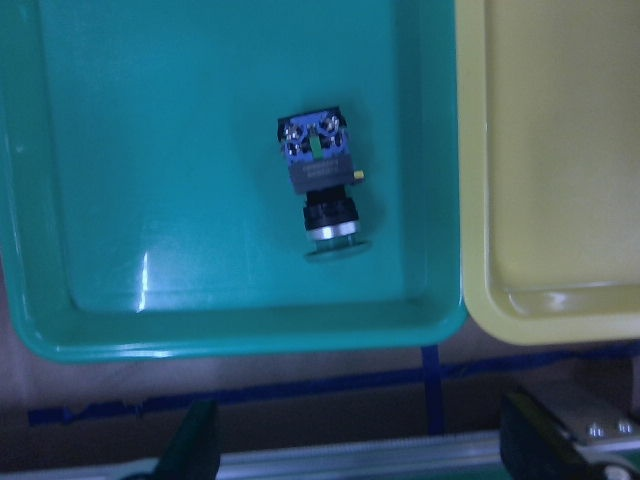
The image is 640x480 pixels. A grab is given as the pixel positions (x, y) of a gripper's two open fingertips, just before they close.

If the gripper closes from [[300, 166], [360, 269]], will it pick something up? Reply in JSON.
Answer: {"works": false, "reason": "finger_hits_object"}

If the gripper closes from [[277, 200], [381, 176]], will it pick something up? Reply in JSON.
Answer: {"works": true}

